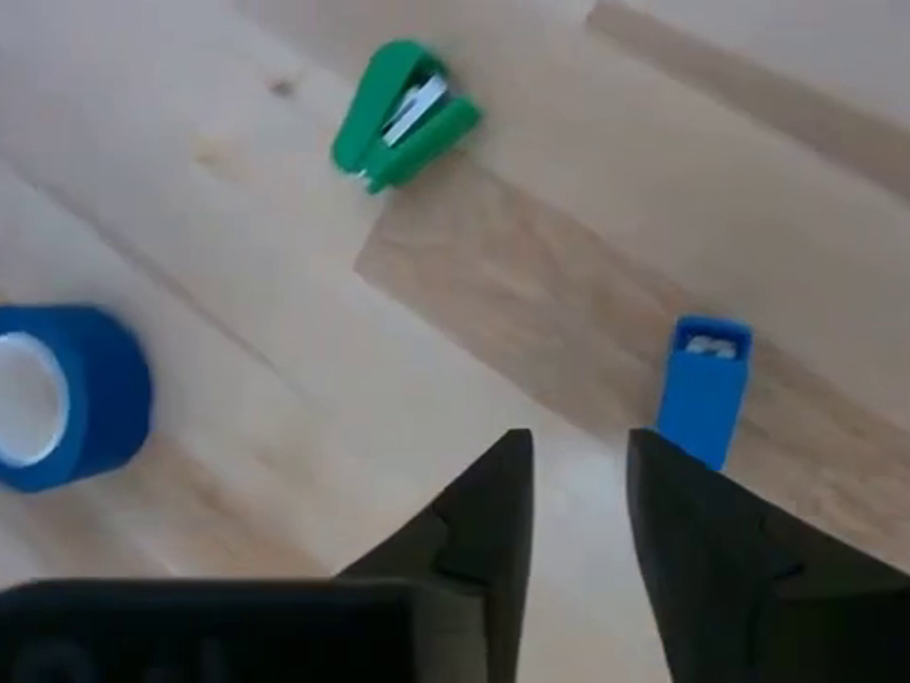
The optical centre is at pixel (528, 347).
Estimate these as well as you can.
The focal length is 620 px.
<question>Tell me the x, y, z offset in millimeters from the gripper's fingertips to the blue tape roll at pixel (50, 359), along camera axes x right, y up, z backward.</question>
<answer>(-161, 15, -82)</answer>
